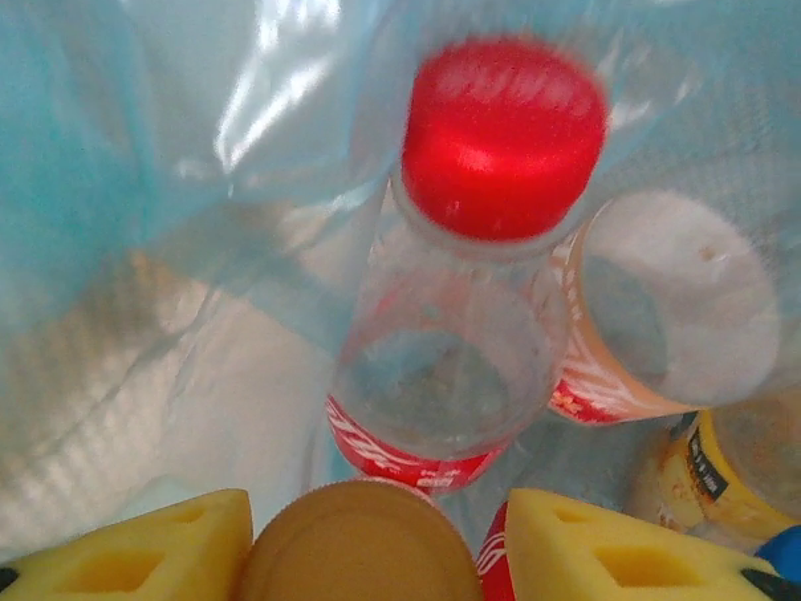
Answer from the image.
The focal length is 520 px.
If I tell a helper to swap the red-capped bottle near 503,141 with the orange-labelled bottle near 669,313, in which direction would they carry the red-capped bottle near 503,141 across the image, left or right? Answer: Right.
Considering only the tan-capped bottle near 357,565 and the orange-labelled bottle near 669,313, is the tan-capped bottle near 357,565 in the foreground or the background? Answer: The foreground.
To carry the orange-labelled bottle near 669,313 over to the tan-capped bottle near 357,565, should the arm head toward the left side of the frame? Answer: Yes.
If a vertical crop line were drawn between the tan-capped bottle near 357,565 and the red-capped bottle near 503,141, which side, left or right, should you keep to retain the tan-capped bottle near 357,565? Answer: Left.
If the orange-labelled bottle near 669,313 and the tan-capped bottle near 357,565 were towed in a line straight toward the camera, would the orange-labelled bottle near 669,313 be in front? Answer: No.
